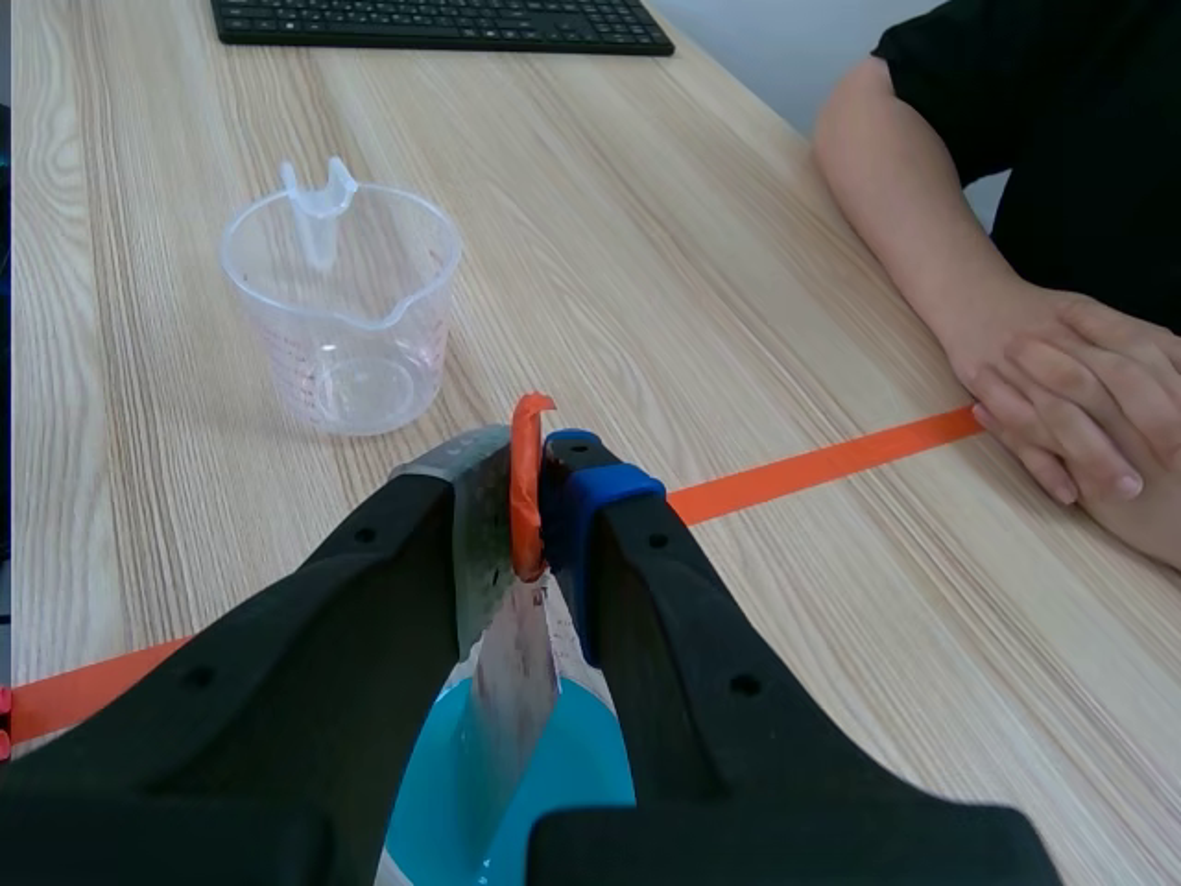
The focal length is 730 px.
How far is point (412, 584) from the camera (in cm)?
9.2
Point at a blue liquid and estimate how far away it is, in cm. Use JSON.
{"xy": [580, 757], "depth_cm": 23.6}
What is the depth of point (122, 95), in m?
0.493
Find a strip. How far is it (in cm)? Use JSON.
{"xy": [56, 702], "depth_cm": 24.2}
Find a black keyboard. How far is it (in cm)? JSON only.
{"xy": [322, 28], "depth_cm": 59.3}
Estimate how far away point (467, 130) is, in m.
0.550
